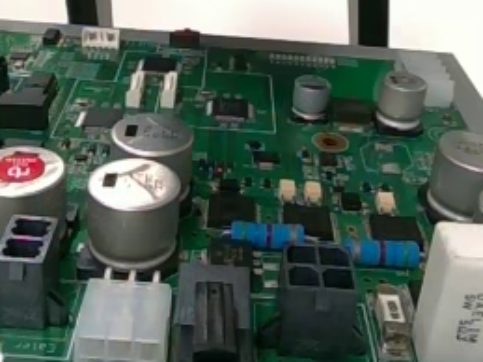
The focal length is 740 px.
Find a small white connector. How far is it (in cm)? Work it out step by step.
Location: (125, 333)
Edges: (77, 323), (166, 330)
Size in the image = sqrt((166 - 77)**2 + (330 - 323)**2) = 89 px
Real size ~ 1.5 cm
Distance = focal length * real size / size in the image = 740 * 1.5 / 89 = 12.5 cm
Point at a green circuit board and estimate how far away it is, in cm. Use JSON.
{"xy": [366, 163], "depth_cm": 18.9}
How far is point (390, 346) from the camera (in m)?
0.128
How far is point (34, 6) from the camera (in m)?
0.649
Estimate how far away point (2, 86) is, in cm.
21.2
